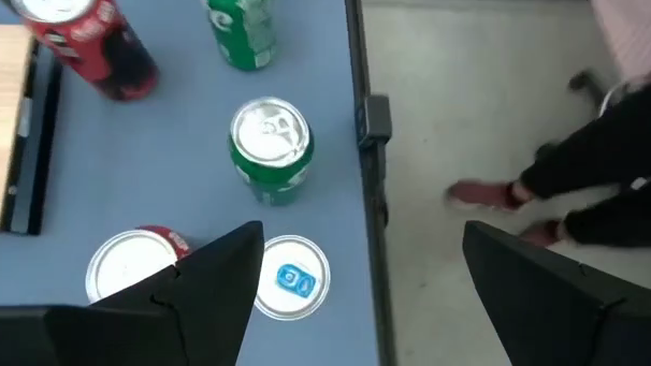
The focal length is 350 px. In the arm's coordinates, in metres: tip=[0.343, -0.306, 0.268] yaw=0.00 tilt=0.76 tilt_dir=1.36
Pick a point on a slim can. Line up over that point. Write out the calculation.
Slim can: at (143, 249)
Spot straight below the gripper: (291, 292)
Offset right in the picture ≈ -0.108 m
Offset up in the picture ≈ 0.017 m
Picture right, in the arm's axes = (cos(yaw), sin(yaw)) = (cos(0.00), sin(0.00)) = (1.000, 0.000)
Picture up, in the arm's axes = (-sin(yaw), cos(yaw)) = (0.000, 1.000)
Move = offset right × picture right + offset up × picture up = -0.108 × (1.000, 0.000) + 0.017 × (0.000, 1.000) = (-0.108, 0.017) m
Target = tip + move = (0.343, -0.306) + (-0.108, 0.017) = (0.235, -0.289) m
Length of the move = √((-0.108)² + 0.017²) = 0.109 m
Already lined up (within 0.02 m)? 0.109 ≥ 0.02, so no
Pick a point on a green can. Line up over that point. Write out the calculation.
Green can: at (270, 136)
Spot straight below the gripper: (291, 292)
Offset right in the picture ≈ -0.032 m
Offset up in the picture ≈ 0.097 m
Picture right, in the arm's axes = (cos(yaw), sin(yaw)) = (cos(0.00), sin(0.00)) = (1.000, 0.000)
Picture up, in the arm's axes = (-sin(yaw), cos(yaw)) = (0.000, 1.000)
Move = offset right × picture right + offset up × picture up = -0.032 × (1.000, 0.000) + 0.097 × (0.000, 1.000) = (-0.032, 0.097) m
Target = tip + move = (0.343, -0.306) + (-0.032, 0.097) = (0.311, -0.209) m
Length of the move = √((-0.032)² + 0.097²) = 0.102 m
Already lined up (within 0.02 m)? 0.102 ≥ 0.02, so no
